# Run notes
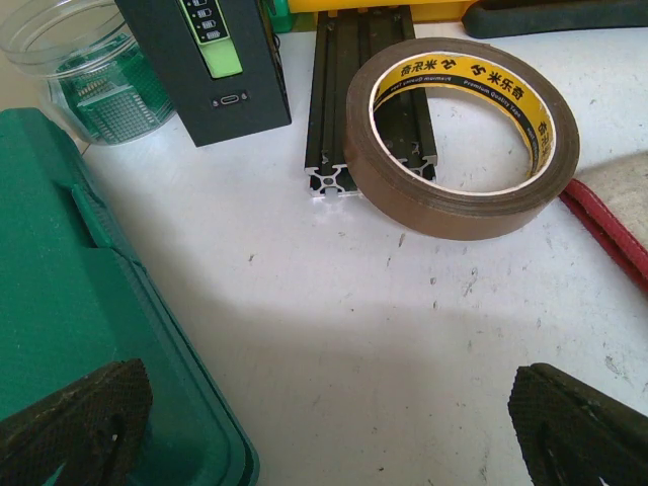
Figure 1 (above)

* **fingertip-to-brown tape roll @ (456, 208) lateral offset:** 45 millimetres right
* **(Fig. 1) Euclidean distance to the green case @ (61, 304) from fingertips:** 92 millimetres
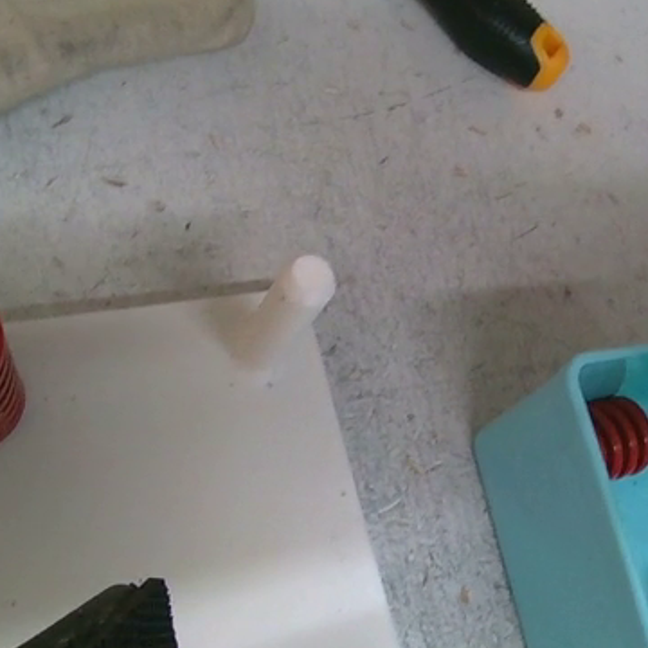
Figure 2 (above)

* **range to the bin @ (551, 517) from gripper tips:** 118 millimetres
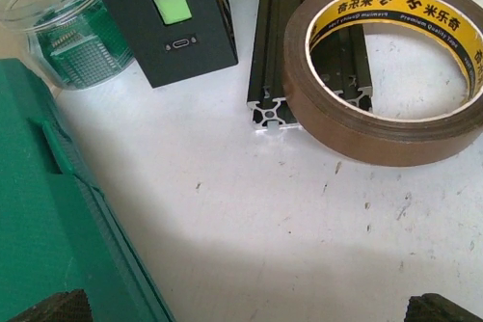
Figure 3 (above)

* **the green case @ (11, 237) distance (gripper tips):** 97 millimetres
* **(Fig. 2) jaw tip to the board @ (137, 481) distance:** 126 millimetres
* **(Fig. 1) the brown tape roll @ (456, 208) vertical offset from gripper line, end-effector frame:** 22 millimetres up
